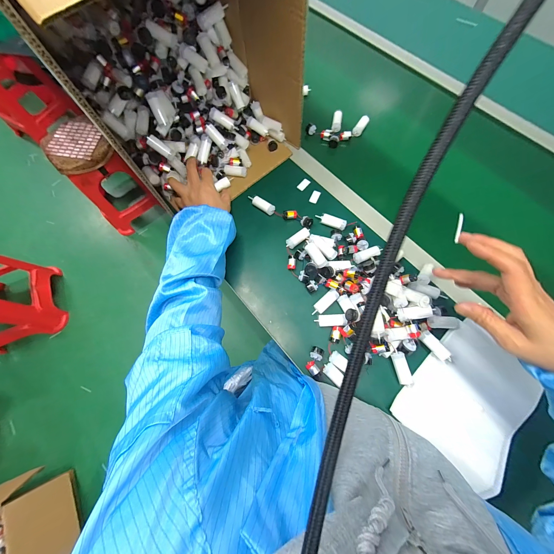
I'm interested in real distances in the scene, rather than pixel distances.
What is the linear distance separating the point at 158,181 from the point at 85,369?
1.11 m

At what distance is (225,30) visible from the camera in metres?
0.45

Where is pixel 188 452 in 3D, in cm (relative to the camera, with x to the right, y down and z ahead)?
(-6.7, 13.4, 18.1)

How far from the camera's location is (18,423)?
105.1 cm

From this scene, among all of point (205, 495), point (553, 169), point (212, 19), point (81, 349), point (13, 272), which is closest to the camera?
point (205, 495)

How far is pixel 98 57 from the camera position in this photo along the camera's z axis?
38.3 cm

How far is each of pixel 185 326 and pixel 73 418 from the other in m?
1.23

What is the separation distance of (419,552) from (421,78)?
3.086ft

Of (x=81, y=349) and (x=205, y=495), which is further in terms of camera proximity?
(x=81, y=349)

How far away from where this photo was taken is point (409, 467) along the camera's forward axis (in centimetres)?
24.1

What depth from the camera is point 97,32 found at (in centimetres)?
39.3

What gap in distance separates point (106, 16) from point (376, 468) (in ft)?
2.38

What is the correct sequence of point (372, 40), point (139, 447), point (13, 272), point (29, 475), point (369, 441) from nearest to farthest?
point (139, 447) → point (369, 441) → point (372, 40) → point (29, 475) → point (13, 272)

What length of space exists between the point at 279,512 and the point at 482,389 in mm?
402

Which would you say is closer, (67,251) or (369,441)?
(369,441)

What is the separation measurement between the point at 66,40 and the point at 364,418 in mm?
693

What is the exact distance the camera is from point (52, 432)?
3.453ft

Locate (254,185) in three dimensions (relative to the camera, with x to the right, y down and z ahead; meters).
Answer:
(-0.050, -0.206, 0.535)

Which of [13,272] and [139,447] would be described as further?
[13,272]

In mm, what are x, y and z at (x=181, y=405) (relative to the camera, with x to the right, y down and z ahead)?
(-85, 115, 213)

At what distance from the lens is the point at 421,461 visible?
0.833 feet

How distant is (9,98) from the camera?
4.260ft

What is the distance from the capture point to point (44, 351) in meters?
1.12
